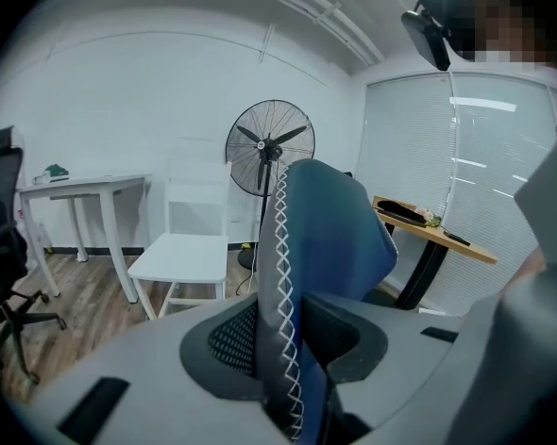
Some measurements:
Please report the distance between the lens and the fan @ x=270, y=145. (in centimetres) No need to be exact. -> Around 100 cm.
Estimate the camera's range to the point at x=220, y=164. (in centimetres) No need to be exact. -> It's roughly 71 cm from the lens.
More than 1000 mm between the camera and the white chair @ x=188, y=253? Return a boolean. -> False
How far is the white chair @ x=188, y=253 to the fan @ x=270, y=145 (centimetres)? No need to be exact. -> Estimated: 91 cm.
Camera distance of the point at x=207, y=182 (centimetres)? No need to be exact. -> Depth: 71 cm.
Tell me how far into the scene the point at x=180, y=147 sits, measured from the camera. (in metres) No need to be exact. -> Looks like 0.95 m.
